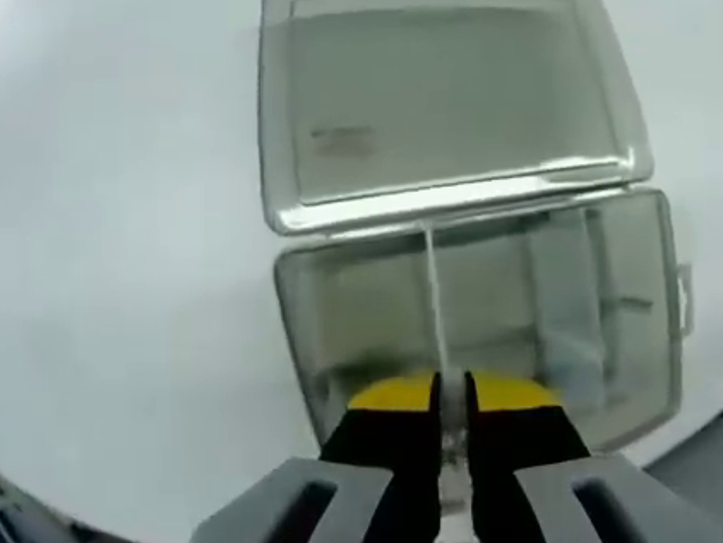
**Question:** Is point (232, 461) further back in the scene than point (657, 401)? Write 1 for yes and 0 for no.
**Answer:** 1

**Question:** Is point (478, 280) further back in the scene than point (345, 28)? Write 1 for yes and 0 for no.
**Answer:** 1

**Question:** How far into the scene is point (209, 396), counting from the camera in metres?
**Answer:** about 0.172 meters

**Question:** Checking: how far is point (689, 160) from my camera right now in metres?
**Answer:** about 0.156 meters

**Question:** distance from camera to point (494, 238) in metres?
**Answer:** about 0.162 meters

